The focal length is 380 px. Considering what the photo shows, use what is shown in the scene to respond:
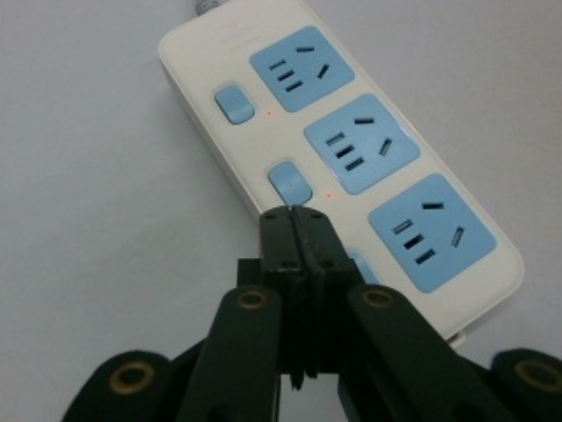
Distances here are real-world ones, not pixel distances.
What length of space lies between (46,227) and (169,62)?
93mm

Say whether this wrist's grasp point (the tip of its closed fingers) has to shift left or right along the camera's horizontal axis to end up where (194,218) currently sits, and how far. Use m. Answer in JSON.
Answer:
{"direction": "left", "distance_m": 0.043}

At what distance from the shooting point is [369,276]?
0.13 meters

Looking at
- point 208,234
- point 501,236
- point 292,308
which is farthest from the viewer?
point 208,234

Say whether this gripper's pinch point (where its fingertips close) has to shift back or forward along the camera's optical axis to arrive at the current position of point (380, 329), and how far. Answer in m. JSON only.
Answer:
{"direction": "back", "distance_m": 0.050}

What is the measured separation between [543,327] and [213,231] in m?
0.14

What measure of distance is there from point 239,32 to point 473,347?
0.541ft

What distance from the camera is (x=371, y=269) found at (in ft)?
0.45

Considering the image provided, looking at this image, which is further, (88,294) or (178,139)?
(178,139)

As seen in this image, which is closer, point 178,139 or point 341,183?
point 341,183

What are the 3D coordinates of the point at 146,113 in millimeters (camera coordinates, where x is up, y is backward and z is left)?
(49, -189, 68)

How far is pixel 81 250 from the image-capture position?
0.17m

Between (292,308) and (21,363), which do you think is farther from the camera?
(21,363)

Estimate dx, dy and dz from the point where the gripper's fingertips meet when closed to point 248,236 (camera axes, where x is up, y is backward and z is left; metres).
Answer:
(-0.004, -0.055, 0.018)

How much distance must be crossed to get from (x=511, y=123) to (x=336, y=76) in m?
0.09

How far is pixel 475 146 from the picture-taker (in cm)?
18.5

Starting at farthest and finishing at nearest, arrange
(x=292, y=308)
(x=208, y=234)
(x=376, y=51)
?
(x=376, y=51), (x=208, y=234), (x=292, y=308)

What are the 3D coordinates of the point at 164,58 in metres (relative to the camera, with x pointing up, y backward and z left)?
(0.067, -0.165, 0.052)

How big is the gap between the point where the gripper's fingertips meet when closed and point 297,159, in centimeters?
4.5

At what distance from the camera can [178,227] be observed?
16.9 cm

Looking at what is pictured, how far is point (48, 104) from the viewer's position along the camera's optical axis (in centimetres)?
19.0

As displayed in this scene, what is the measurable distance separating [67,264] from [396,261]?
0.14 meters

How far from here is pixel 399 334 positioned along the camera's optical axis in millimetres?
63

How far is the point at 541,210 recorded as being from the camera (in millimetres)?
175

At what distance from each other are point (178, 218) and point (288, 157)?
0.194ft

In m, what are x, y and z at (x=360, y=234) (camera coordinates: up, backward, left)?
(-0.009, -0.140, -0.029)

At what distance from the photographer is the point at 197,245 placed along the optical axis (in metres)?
0.17
